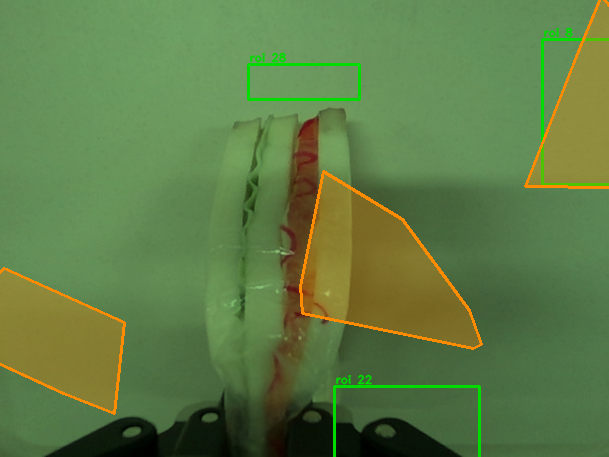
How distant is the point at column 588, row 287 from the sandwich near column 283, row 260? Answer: 179 millimetres
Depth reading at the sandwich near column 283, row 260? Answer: 129 millimetres
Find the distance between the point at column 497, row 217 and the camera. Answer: 213 millimetres
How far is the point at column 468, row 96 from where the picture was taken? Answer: 199 millimetres
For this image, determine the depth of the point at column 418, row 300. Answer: 224 millimetres
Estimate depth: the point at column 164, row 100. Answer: 201 millimetres
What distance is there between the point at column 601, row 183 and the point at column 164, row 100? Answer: 209 millimetres
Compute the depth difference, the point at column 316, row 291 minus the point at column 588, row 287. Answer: -95 millimetres
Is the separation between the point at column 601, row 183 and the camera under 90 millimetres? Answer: no
